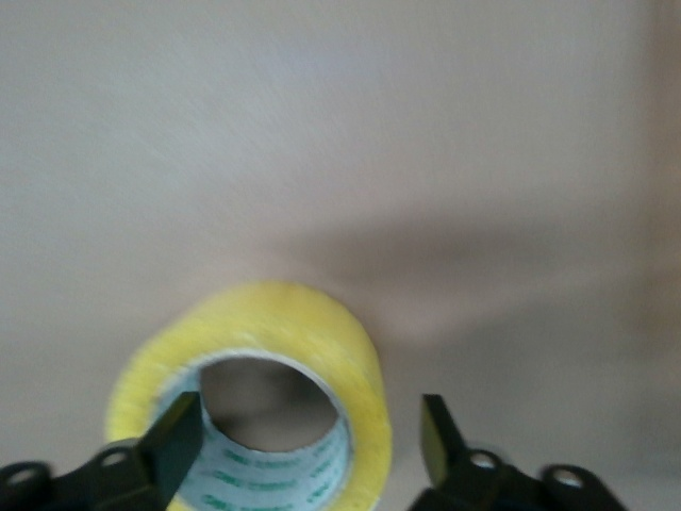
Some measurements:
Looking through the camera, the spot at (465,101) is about 18.8 cm away.
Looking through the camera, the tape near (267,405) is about 21.0 cm away.
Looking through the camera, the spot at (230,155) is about 19.3 cm away.
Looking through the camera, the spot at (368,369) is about 16.6 cm away.
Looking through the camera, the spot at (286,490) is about 18.4 cm away.
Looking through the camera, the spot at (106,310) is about 20.7 cm away.
